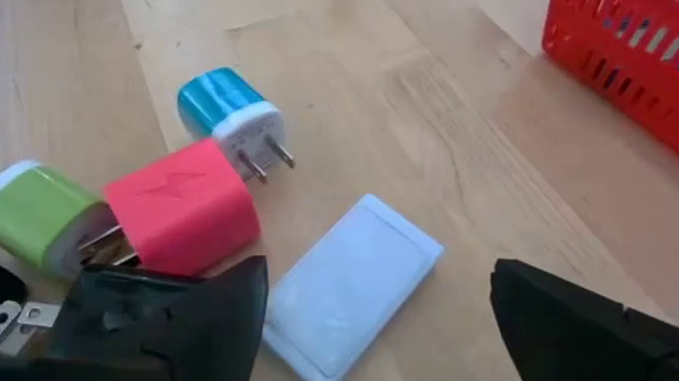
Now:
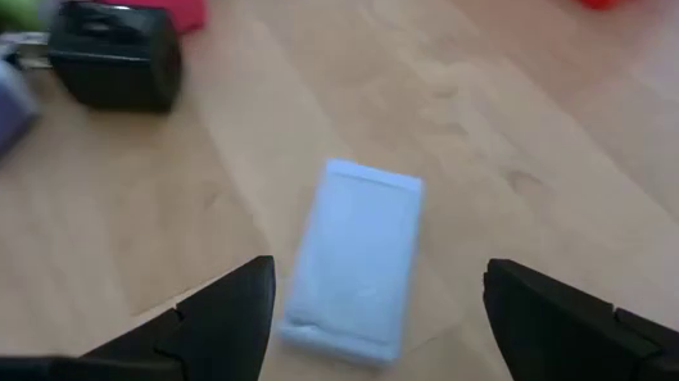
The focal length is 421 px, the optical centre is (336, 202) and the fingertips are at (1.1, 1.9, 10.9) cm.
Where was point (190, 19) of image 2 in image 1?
[242, 240]
